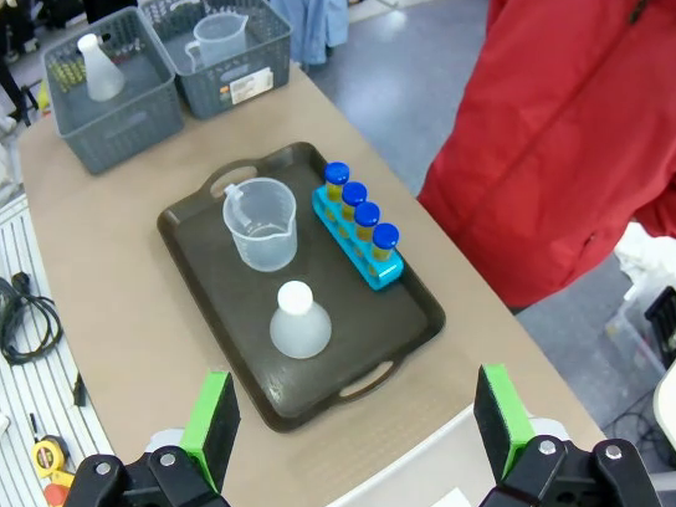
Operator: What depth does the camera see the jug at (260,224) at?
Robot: Around 26.7 in.
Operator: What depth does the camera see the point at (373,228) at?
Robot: Around 22.6 in.
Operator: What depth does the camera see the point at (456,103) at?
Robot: Around 81.7 in.
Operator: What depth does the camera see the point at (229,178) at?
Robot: Around 28.8 in.
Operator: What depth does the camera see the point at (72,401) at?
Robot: Around 27.1 in.
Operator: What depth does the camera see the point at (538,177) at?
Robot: Around 21.9 in.
